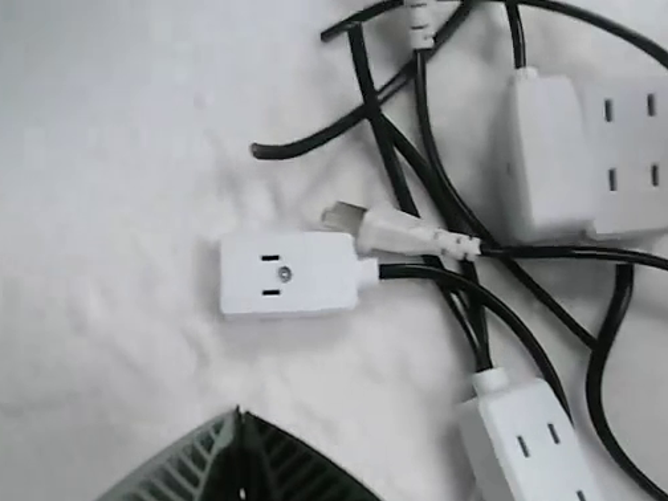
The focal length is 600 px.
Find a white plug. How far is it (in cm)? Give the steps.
Position in the image: (536, 483)
Endpoints: (476, 476), (577, 436)
Apparent size = √((577 − 476)² + (476 − 436)²) = 109 px
Real size ≈ 3.3 cm
Distance = focal length × real size / apparent size = 600 × 3.3 / 109 = 18.2 cm
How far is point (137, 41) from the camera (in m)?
0.251
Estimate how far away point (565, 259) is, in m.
0.205
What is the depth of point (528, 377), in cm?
20.8
